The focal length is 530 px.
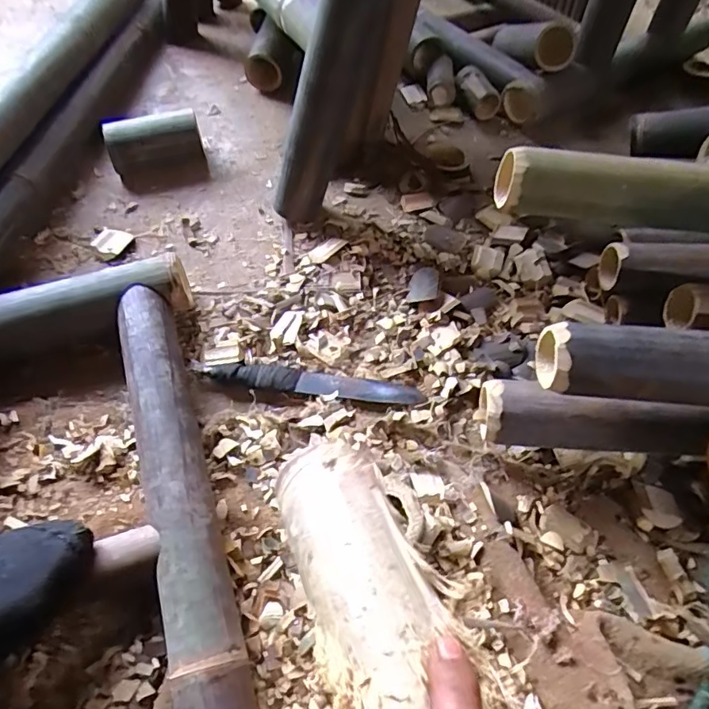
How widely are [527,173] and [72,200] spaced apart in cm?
68.2

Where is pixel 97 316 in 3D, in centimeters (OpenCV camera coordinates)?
(-30.7, -4.5, 62.7)

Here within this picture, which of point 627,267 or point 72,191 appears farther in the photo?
point 72,191

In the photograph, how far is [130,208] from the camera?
2.636ft

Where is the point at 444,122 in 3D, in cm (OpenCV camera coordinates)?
(15.9, -40.9, 92.8)

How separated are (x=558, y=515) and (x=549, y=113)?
67.9 cm

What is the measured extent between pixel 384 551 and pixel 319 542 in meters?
0.037

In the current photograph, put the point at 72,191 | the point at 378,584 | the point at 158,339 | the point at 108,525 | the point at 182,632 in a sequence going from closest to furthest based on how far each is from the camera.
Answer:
1. the point at 378,584
2. the point at 182,632
3. the point at 108,525
4. the point at 158,339
5. the point at 72,191

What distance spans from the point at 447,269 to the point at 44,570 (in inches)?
22.81

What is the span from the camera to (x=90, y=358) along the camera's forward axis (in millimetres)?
658

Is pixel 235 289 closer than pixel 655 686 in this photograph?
No

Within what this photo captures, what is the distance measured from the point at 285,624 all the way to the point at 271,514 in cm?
10.6

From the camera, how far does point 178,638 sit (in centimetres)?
44.2

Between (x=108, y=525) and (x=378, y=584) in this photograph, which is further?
(x=108, y=525)

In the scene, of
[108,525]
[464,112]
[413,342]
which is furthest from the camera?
[464,112]

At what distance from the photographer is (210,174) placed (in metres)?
0.859

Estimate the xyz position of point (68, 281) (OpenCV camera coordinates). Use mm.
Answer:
(-342, -87, 630)

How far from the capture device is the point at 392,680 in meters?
0.224

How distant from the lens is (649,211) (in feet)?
1.707

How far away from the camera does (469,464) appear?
1.896 feet

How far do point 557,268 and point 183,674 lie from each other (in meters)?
0.648

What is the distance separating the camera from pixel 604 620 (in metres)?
0.484

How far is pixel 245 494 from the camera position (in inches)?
22.18
